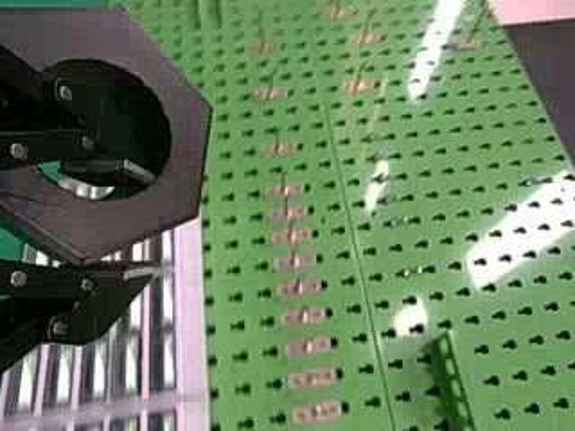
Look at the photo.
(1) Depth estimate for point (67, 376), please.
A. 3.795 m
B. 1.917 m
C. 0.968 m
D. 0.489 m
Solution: D
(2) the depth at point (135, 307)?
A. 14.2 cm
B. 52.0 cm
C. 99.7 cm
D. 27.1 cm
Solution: B
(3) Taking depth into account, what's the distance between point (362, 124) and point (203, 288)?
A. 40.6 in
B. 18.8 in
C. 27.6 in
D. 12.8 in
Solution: B
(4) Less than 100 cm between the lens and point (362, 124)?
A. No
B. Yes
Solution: B
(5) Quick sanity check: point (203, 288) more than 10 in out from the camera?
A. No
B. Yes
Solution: B
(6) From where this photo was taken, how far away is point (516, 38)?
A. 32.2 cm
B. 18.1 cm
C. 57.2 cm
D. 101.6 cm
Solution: D
